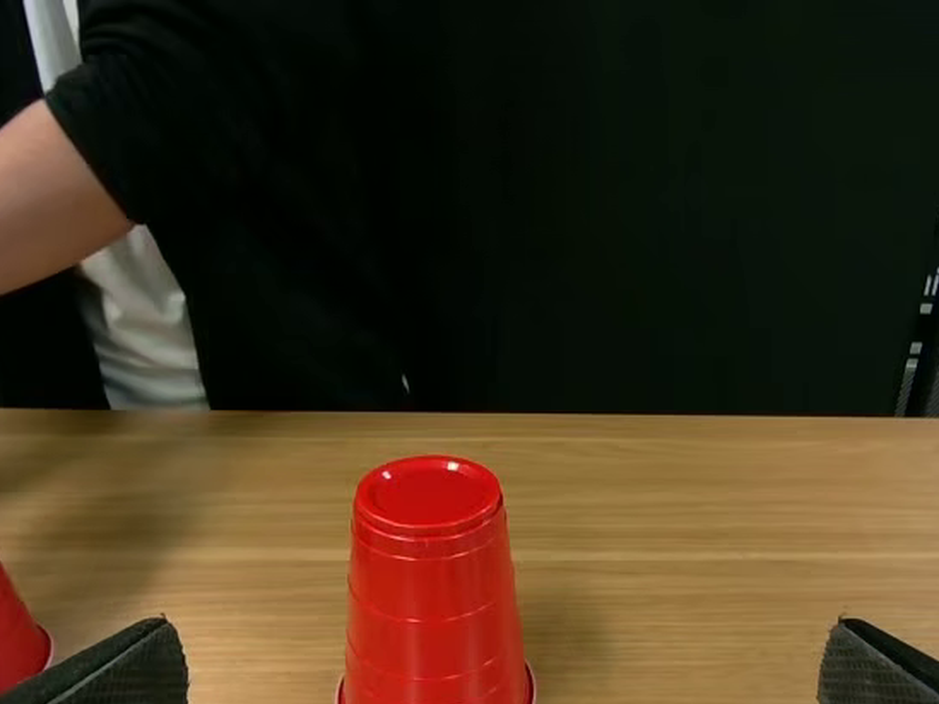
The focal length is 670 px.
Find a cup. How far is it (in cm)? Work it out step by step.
Location: (435, 699)
Endpoints: (349, 616), (517, 616)
Apparent size = 517 - 349 = 168 px
Physical size: about 7.3 cm
Distance = focal length * physical size / apparent size = 670 * 7.3 / 168 = 29.1 cm
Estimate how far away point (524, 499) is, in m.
0.50
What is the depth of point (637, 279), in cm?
85.9
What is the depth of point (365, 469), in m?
0.54
